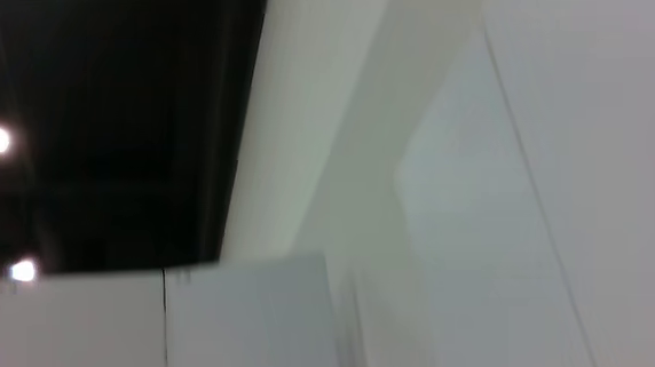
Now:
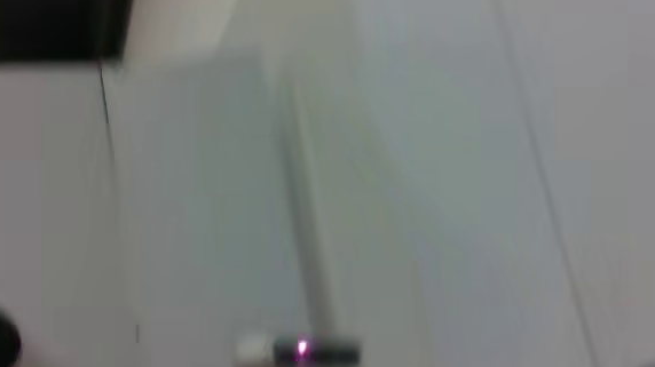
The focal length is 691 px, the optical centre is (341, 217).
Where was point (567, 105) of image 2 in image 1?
[647, 355]
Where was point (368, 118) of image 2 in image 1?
[423, 330]
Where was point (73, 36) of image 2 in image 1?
[179, 217]
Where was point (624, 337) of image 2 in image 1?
out of view
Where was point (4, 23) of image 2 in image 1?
[116, 208]
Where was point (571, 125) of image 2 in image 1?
out of view
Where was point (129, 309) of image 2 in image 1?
out of view
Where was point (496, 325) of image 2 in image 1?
out of view
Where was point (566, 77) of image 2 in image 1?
[641, 317]
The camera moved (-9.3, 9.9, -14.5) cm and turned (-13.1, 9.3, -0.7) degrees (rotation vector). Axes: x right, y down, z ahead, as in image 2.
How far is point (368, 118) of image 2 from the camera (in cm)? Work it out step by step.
Match in image 1: (423, 330)
Lens distortion: small
With the camera's turn undone = (423, 330) rotated by (13.1, -9.3, 0.7) degrees = (309, 171)
Shift in x = 309 - 368 = -59 px
Pixels from centre = 309 - 341 = -32 px
Depth = (focal length * move right - pixels from centre * move ahead) / shift = (691 * (-9.3) - (-32) * (-14.5)) / (-59) = (-6426.3 - 464) / (-59) = -6890.3 / (-59) = 116.8 cm
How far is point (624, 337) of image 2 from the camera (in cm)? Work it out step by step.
Match in image 1: out of view, so can't triangulate
Estimated depth ~ 72.1 cm
